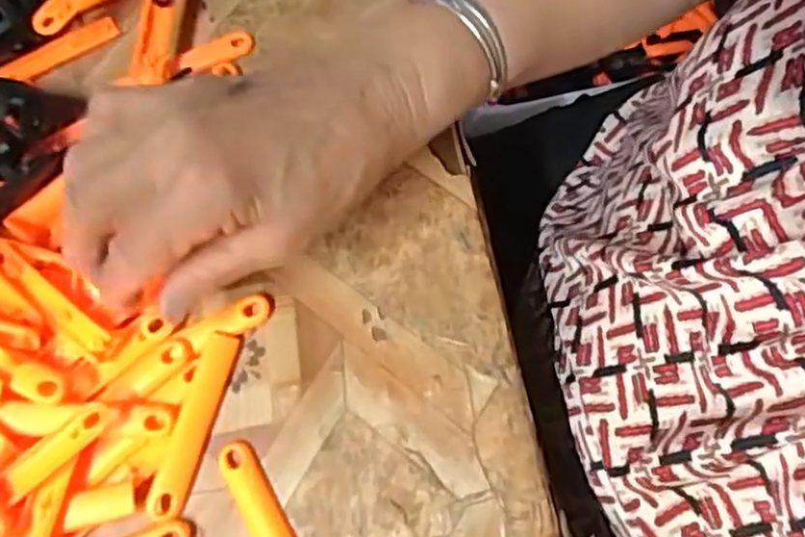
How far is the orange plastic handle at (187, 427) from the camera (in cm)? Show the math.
Opposite edges: (228, 334), (159, 518)
Real span: about 8.4 cm
Span in the image = sqrt((228 - 159)^2 + (518 - 334)^2) = 197 px
Focal length: about 720 px
Distance from the camera = focal length * real span / span in the image = 720 * 8.4 / 197 = 30.7 cm
